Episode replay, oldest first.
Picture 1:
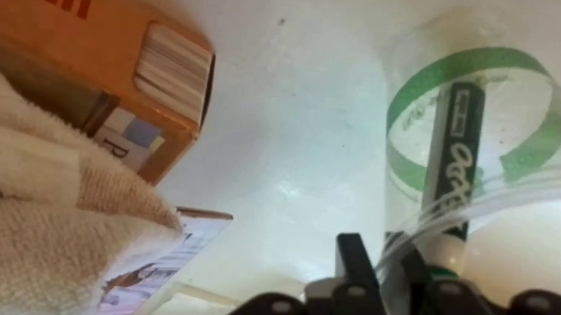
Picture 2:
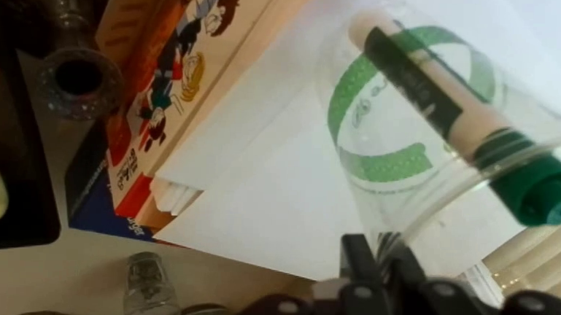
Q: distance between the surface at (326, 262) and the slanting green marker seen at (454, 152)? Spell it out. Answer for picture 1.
eight inches
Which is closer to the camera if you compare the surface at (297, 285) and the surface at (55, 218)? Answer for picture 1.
the surface at (55, 218)
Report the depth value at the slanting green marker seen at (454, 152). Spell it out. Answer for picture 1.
seven inches
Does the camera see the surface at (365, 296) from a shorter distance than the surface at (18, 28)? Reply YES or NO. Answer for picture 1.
YES
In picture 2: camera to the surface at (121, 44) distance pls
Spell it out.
thirteen inches
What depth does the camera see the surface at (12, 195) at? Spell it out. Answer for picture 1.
six inches
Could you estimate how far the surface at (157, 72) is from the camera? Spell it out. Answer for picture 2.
twelve inches
